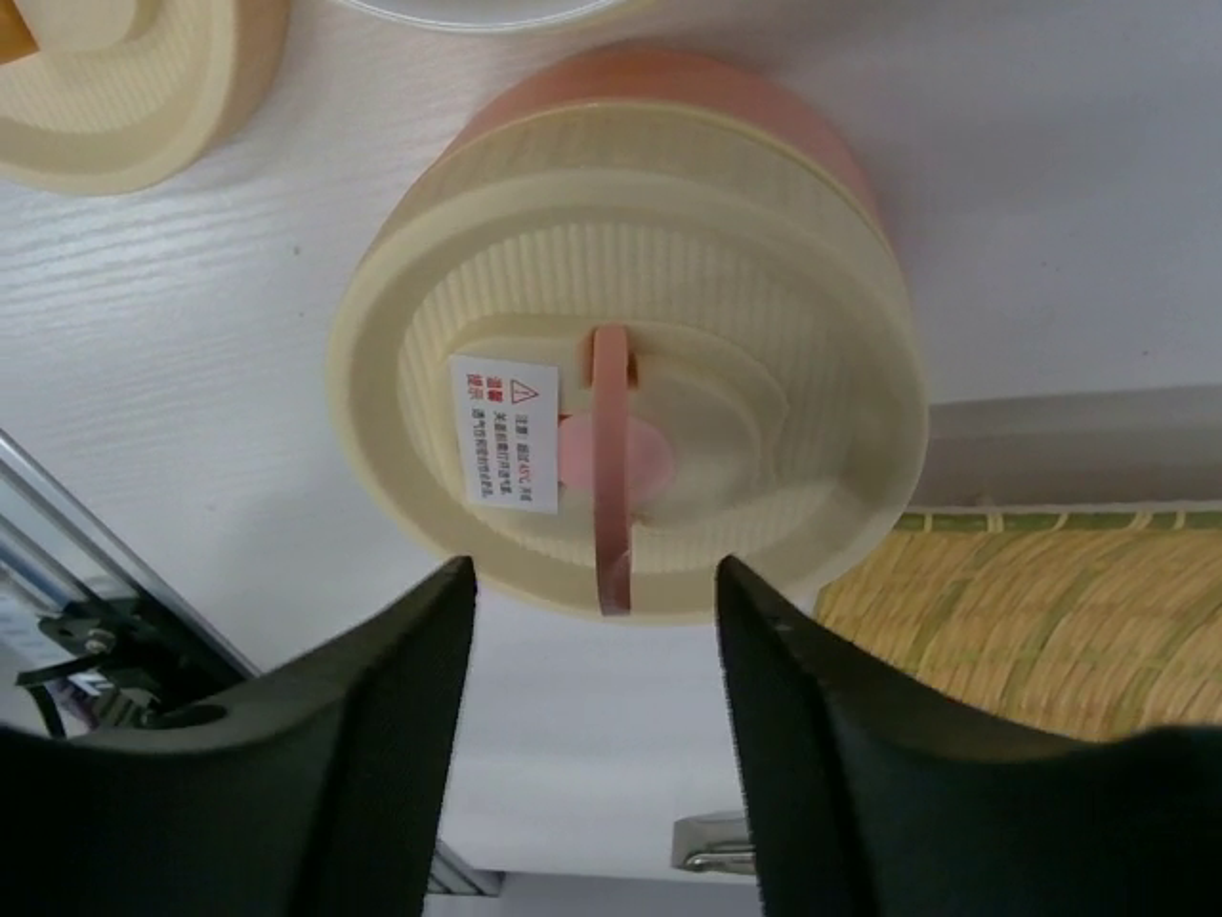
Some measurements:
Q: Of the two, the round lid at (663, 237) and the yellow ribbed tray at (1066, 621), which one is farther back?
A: The yellow ribbed tray
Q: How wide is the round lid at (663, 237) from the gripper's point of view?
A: Approx. 4.2 inches
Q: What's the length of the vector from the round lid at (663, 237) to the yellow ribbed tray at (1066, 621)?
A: Approx. 8.7 inches
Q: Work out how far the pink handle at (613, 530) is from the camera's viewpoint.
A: Approx. 5.1 inches
